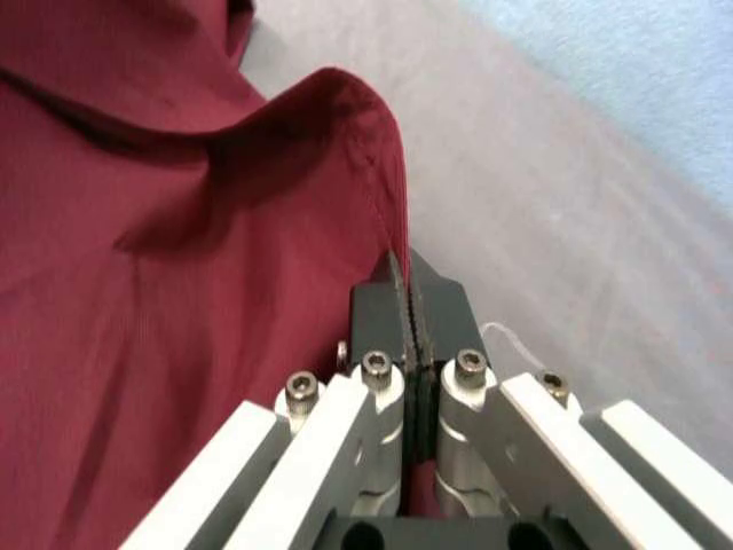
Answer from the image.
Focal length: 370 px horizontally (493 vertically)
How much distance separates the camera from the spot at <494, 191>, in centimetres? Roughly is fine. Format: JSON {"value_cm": 25}
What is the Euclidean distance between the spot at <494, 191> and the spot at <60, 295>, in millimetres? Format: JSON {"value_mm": 240}
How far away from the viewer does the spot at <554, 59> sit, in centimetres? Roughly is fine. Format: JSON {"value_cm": 33}
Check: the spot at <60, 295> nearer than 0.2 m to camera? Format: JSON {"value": true}
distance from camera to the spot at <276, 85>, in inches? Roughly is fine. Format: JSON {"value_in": 10}
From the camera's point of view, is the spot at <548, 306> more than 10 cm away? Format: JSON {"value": true}
